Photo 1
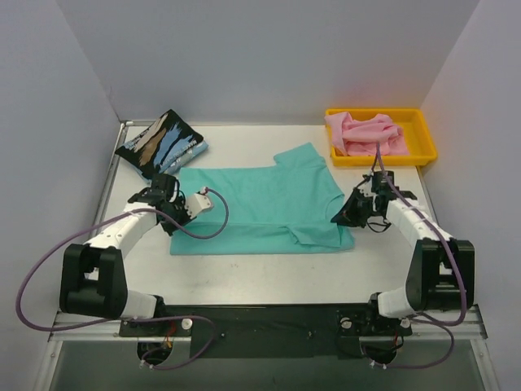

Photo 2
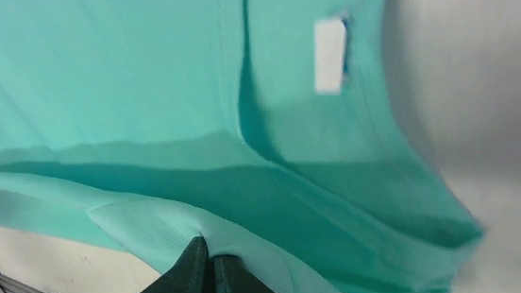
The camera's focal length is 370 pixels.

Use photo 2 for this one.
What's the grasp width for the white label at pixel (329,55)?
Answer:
0.5 inches
